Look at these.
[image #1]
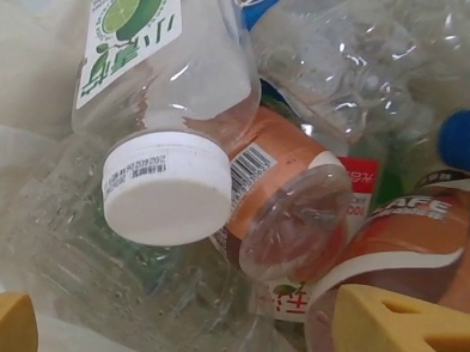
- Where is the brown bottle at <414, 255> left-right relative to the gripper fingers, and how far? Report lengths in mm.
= 84 to the right
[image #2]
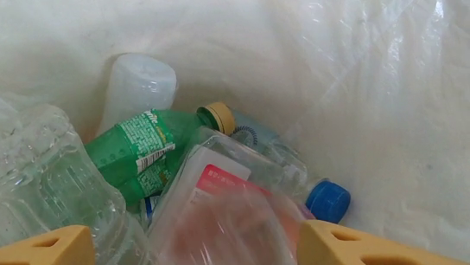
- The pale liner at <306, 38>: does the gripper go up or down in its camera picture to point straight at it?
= up
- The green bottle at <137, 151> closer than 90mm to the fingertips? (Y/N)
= N.
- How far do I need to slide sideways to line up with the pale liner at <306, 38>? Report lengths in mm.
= 78 to the right
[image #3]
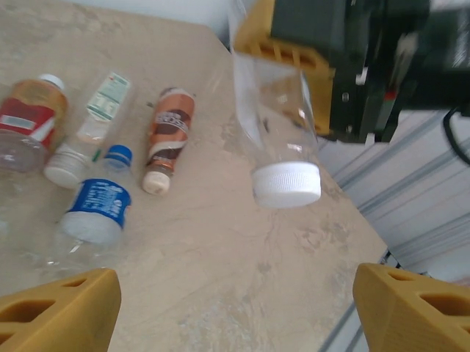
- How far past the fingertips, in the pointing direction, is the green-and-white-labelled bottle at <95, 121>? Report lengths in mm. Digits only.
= 251
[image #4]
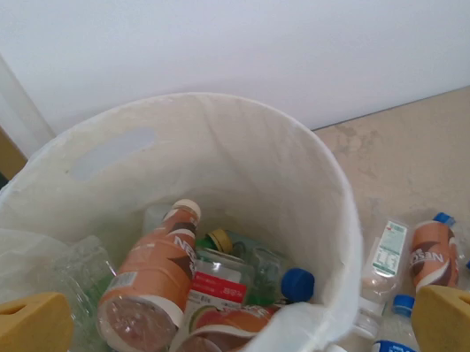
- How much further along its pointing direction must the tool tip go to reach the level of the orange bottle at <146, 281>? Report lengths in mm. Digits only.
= 114
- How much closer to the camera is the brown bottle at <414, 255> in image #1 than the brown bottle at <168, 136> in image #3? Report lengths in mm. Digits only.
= 213
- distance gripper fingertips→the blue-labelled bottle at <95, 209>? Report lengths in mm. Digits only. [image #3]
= 214
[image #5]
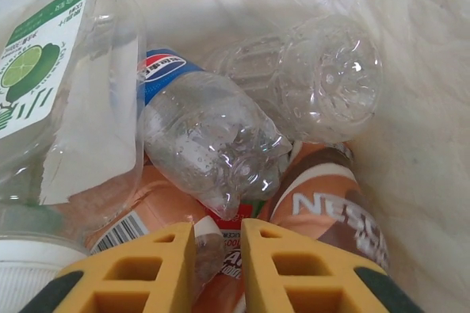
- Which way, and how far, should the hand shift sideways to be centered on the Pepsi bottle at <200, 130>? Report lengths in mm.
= 6 to the left
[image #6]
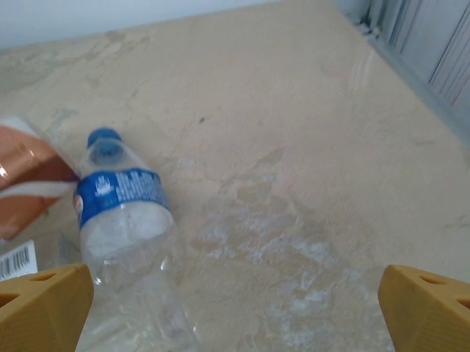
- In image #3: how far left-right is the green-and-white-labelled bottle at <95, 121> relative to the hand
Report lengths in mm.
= 160 to the left
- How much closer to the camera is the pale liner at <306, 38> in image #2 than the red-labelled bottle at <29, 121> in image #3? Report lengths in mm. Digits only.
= 45
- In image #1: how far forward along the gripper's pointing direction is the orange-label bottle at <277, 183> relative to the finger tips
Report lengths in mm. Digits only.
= 69
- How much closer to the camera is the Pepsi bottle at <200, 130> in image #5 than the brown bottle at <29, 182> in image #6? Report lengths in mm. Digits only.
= 51
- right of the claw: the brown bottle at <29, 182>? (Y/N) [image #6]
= N.
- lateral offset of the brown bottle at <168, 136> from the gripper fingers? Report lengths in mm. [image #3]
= 87 to the left
